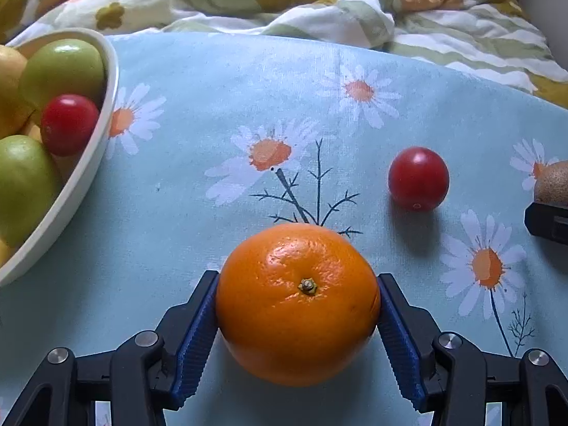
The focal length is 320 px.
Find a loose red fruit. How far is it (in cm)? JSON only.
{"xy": [417, 186], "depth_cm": 14.2}
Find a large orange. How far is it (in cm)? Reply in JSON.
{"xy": [296, 305], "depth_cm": 8.8}
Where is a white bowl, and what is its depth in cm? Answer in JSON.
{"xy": [43, 238], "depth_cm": 10.2}
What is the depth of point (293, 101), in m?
0.186
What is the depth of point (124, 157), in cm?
15.9
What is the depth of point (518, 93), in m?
0.221
